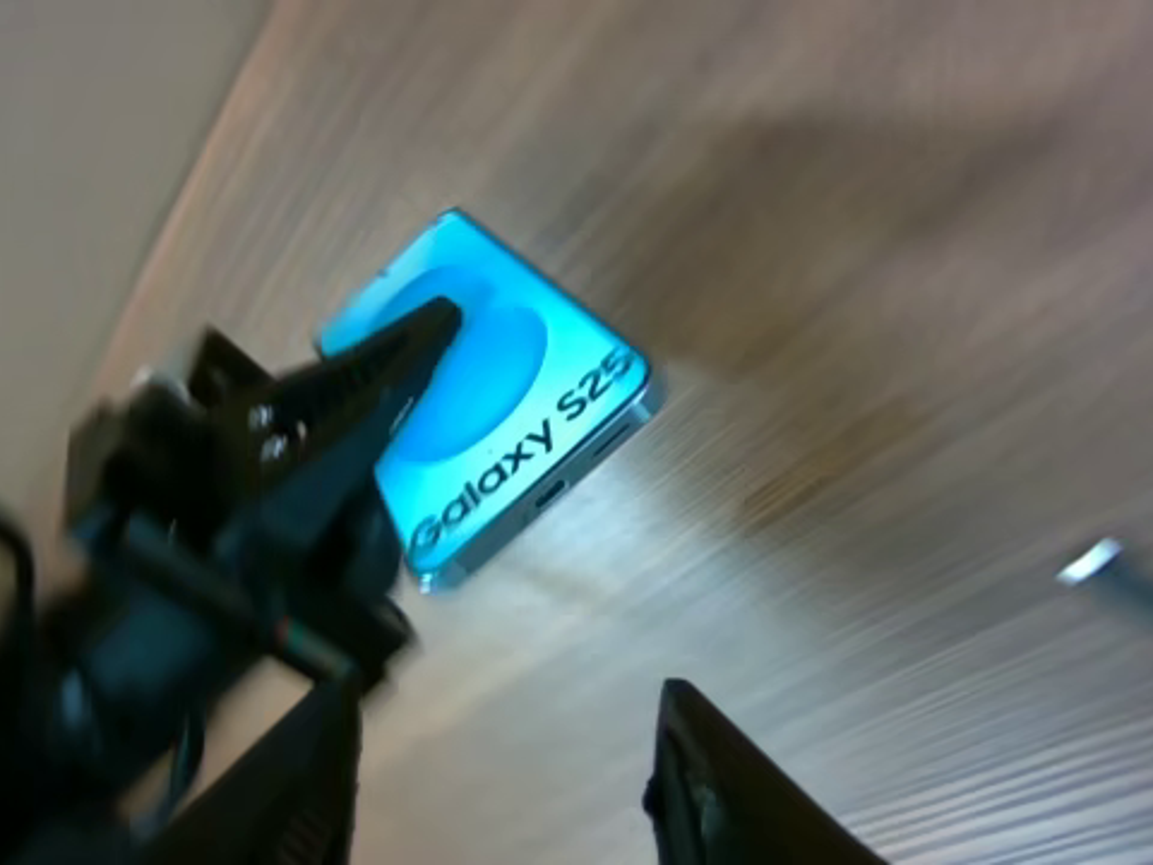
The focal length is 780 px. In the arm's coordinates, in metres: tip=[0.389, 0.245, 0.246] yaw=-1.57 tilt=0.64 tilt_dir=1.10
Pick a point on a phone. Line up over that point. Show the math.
Phone: at (544, 395)
Where the gripper would land: (869, 436)
Error right in the picture ≈ -0.041 m
Error up in the picture ≈ 0.029 m
Picture right, in the arm's axes = (cos(yaw), sin(yaw)) = (cos(-1.57), sin(-1.57)) = (0.001, -1.000)
Picture up, in the arm's axes = (-sin(yaw), cos(yaw)) = (1.000, 0.001)
Move = error right × picture right + error up × picture up = -0.041 × (0.001, -1.000) + 0.029 × (1.000, 0.001) = (0.029, 0.041) m
Goal = tip + move = (0.389, 0.245) + (0.029, 0.041) = (0.418, 0.286) m
Length of the move = √(0.029² + 0.041²) = 0.050 m
Lined up before the move (within 0.02 m)? 0.050 ≥ 0.02, so no
